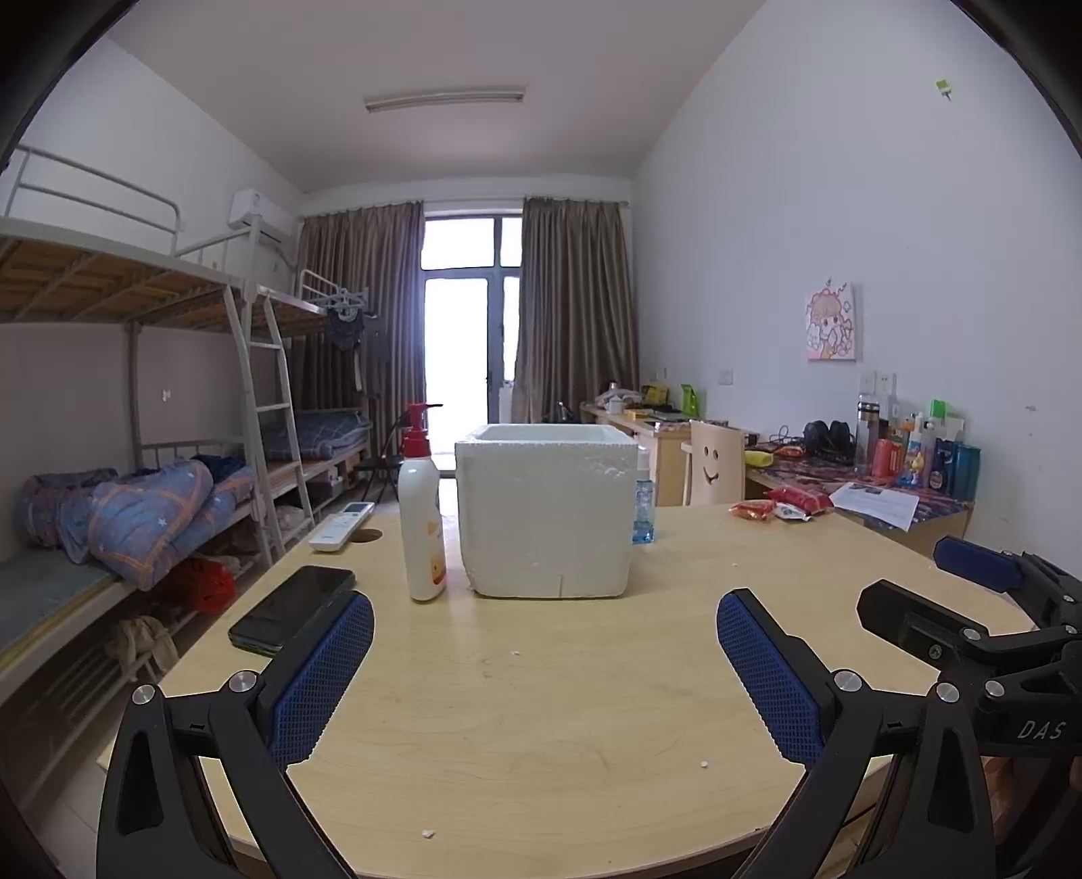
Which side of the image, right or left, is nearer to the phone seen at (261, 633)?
left

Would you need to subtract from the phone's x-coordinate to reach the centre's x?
no

